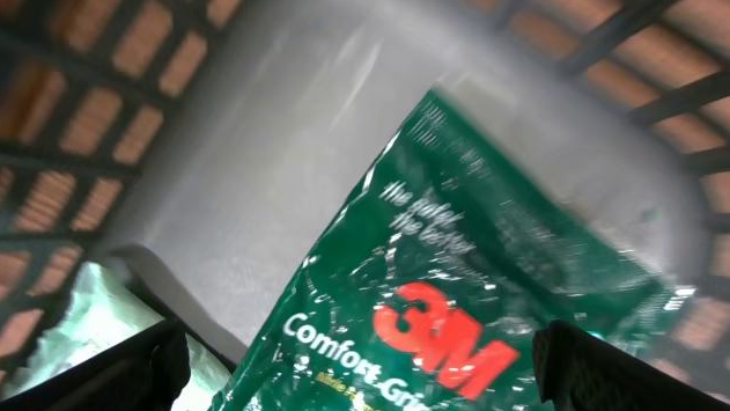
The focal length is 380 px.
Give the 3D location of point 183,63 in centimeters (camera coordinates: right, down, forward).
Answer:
(-8.0, -6.3, 16.5)

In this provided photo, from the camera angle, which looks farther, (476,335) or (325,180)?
(325,180)

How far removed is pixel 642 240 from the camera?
170 mm

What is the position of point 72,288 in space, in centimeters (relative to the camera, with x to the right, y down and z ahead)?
(-14.2, 4.0, 18.0)

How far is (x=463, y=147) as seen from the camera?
0.169m

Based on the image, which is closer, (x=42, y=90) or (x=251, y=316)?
(x=42, y=90)

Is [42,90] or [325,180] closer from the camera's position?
[42,90]

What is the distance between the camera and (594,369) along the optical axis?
7.5cm

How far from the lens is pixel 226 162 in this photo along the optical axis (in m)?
0.190

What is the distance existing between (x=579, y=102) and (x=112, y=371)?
185 millimetres

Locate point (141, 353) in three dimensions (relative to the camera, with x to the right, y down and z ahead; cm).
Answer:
(-4.6, 3.1, 7.7)

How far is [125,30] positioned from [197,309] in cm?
13.0

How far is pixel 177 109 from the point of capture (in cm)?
17.8

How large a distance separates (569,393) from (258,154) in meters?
0.160

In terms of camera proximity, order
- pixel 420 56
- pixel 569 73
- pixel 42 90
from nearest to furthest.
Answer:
pixel 42 90
pixel 569 73
pixel 420 56

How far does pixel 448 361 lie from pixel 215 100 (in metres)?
0.166

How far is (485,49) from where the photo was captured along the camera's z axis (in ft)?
0.554

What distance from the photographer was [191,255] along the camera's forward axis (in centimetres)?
19.2

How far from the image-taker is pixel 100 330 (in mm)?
169

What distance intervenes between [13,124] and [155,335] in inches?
3.75

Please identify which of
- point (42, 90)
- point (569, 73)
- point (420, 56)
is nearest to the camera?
point (42, 90)

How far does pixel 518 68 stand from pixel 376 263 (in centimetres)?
10.7

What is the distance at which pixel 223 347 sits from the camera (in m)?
0.190
